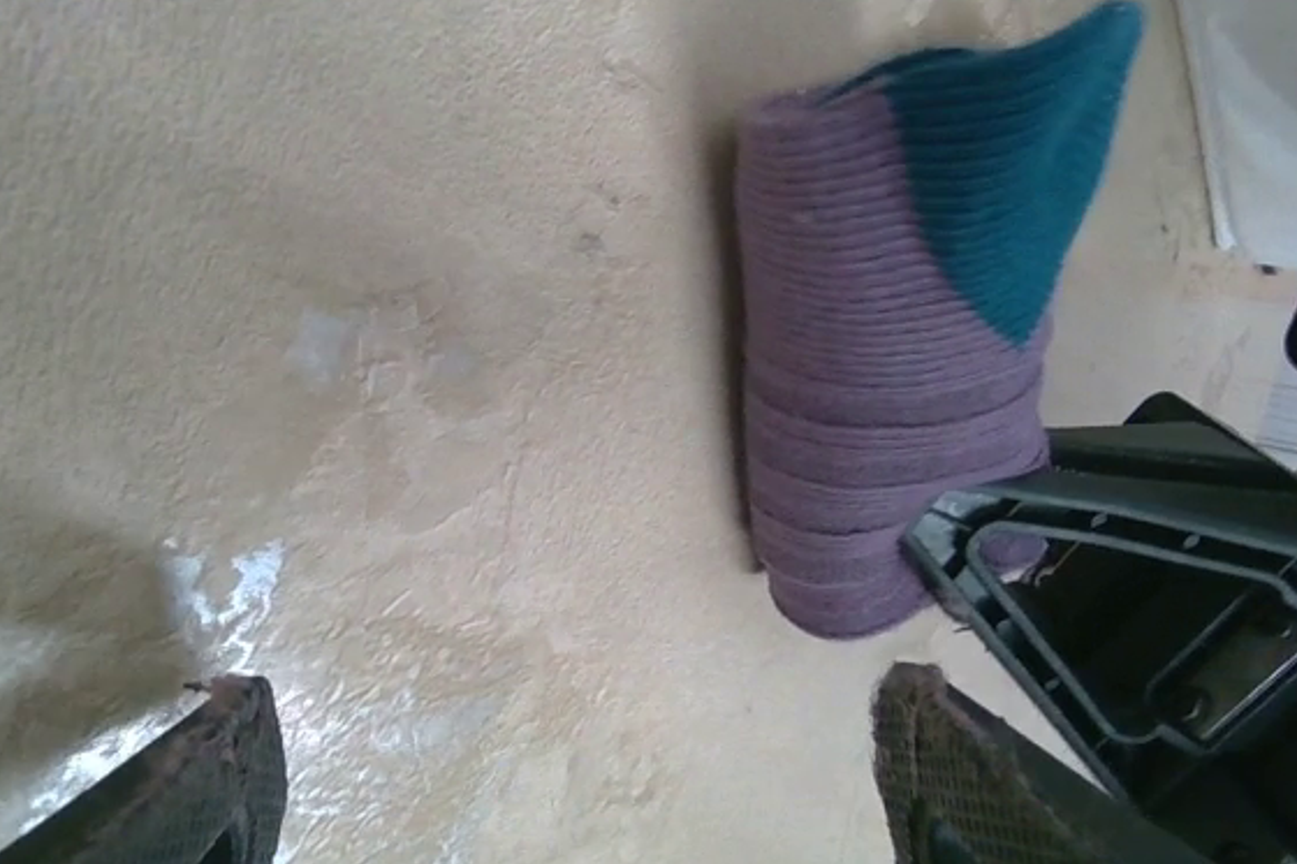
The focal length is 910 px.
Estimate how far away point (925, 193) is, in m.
0.129
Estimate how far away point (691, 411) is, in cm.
15.6
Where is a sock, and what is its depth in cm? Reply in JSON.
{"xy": [913, 195], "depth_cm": 12.9}
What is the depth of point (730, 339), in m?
0.159
